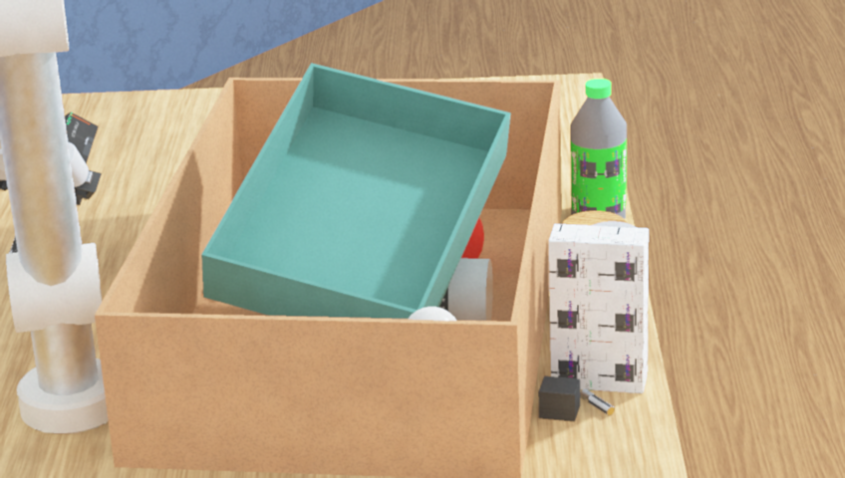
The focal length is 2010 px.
Give your best guess for how wide the box at (599, 306) is.
About 0.10 m
As seen in the photo, which lies farther from the camera: the box at (599, 306) or the bottle at (598, 153)?
The bottle
Okay, and how long is the box at (599, 306)?
About 0.17 m
